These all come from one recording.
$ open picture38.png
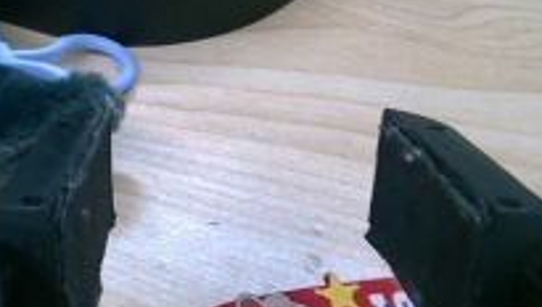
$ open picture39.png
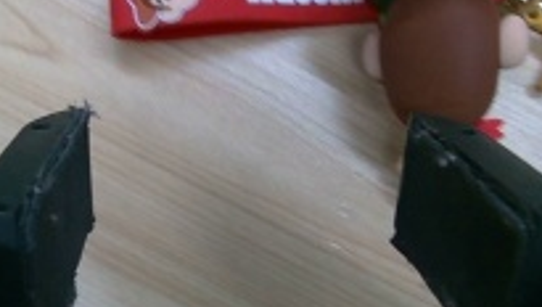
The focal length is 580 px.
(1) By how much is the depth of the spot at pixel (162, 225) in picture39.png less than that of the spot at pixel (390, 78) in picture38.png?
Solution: 43 millimeters.
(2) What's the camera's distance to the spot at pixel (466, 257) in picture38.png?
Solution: 76 millimeters.
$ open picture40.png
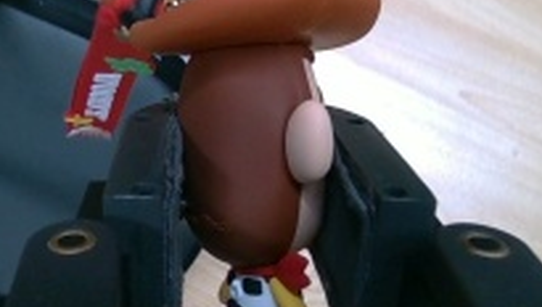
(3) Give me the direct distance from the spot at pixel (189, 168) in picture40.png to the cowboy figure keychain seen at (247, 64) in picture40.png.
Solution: 20 millimeters.
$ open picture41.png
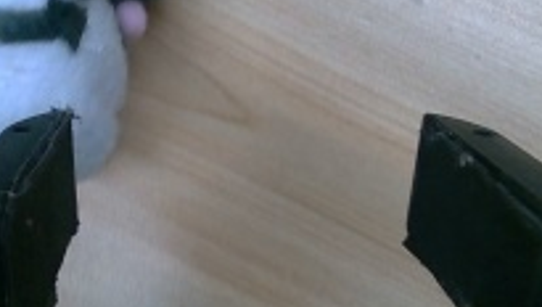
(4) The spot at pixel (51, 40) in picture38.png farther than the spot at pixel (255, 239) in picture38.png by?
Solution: 35 millimeters.
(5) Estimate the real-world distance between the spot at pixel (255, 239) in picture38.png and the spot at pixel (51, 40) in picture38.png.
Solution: 97 millimeters.
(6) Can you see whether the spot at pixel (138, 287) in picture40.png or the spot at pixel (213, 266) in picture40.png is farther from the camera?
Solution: The spot at pixel (213, 266) in picture40.png.
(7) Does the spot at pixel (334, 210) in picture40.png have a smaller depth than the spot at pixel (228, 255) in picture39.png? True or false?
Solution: True.
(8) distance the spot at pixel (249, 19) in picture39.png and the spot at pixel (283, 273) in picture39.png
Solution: 63 millimeters.
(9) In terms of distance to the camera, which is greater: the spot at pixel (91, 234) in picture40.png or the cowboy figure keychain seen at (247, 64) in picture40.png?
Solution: The cowboy figure keychain seen at (247, 64) in picture40.png.
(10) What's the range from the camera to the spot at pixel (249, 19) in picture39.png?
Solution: 143 millimeters.
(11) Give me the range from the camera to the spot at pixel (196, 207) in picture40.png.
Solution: 94 millimeters.
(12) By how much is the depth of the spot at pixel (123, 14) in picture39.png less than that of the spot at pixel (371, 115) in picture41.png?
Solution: 21 millimeters.
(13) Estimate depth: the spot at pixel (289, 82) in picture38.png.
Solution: 181 millimeters.
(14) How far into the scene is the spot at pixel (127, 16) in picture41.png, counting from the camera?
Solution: 129 millimeters.
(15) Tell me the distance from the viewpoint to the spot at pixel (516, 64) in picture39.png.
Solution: 148 millimeters.
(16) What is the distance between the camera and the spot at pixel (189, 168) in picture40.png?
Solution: 95 millimeters.
